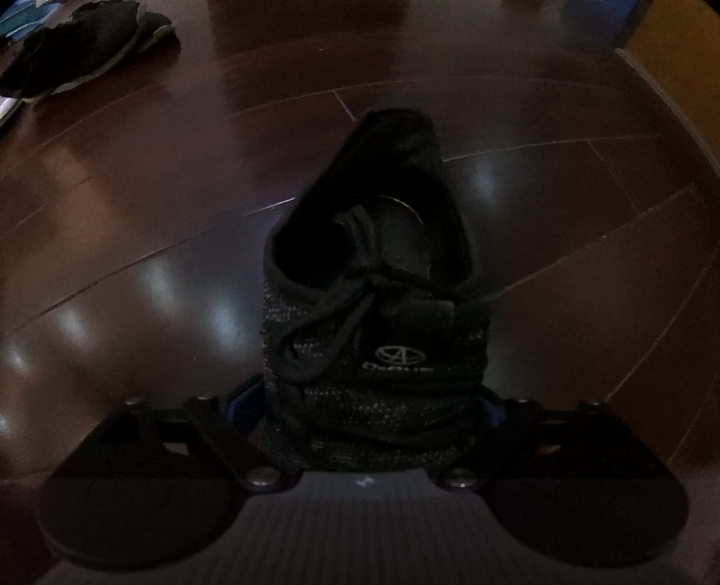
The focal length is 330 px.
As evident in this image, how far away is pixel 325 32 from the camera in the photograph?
0.35 meters

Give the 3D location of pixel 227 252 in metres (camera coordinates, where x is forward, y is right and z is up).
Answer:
(0.228, -0.100, 0.037)

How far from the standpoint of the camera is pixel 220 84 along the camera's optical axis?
0.29 m

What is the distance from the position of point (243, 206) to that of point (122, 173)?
143 mm

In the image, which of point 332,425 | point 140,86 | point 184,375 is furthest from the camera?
point 140,86

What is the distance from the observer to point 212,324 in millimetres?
210

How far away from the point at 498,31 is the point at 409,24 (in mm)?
203

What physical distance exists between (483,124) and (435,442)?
341 mm

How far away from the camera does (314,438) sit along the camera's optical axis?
0.10m

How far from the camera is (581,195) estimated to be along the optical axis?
305mm

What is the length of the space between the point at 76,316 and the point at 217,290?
13.1cm

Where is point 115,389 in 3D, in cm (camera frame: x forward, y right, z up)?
(18.3, -17.7, -6.1)

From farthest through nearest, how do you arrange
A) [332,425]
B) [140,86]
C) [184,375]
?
[140,86]
[184,375]
[332,425]

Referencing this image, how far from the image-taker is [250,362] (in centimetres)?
20.6

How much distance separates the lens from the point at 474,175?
28.5cm

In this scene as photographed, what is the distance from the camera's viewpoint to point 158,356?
197 mm

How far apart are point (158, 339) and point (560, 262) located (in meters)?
0.34

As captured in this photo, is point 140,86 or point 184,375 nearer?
point 184,375

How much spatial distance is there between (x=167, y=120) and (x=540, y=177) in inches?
15.62

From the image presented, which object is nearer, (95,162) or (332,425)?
(332,425)

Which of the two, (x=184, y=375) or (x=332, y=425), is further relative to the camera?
(x=184, y=375)

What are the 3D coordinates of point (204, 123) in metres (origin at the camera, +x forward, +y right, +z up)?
(0.267, -0.157, 0.178)

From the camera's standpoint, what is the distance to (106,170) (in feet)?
0.78
